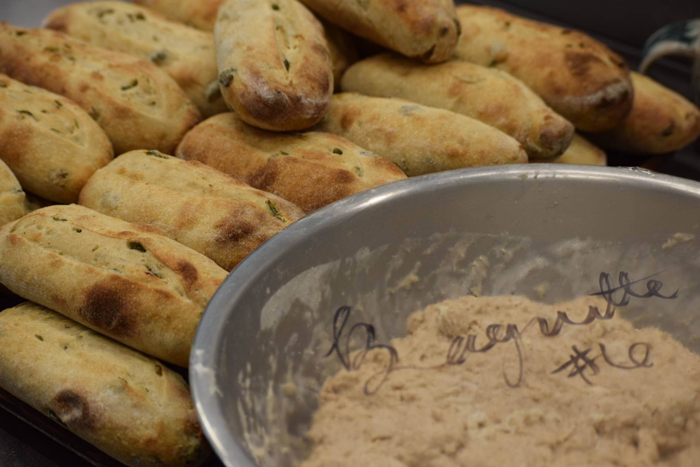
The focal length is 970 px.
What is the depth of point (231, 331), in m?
0.530
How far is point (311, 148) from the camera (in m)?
0.691
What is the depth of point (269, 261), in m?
0.557
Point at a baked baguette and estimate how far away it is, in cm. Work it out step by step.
Location: (465, 97)
Edge pixels: (354, 64), (573, 131)
Size in the image = √((573 − 354)² + (131 − 64)²) = 229 px
True size ≈ 17.5 cm
Depth = focal length × true size ÷ size in the image = 970 × 17.5 ÷ 229 = 74.1 cm
